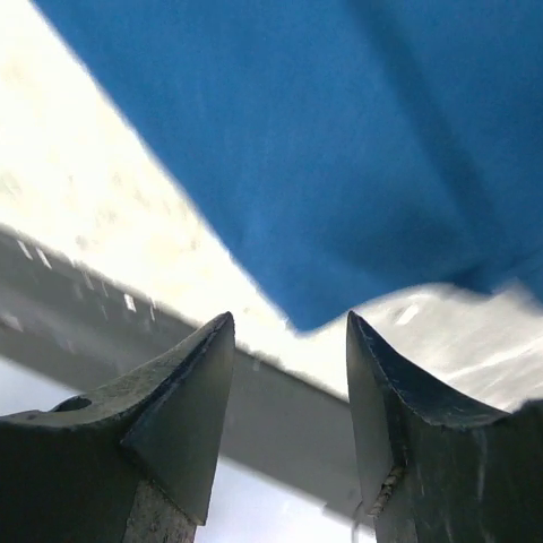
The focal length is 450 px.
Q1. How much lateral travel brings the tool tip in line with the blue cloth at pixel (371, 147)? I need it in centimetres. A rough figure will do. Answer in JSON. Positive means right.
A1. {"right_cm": 3}

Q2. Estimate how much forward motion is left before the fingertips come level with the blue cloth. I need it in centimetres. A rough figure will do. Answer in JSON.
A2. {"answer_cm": 5}

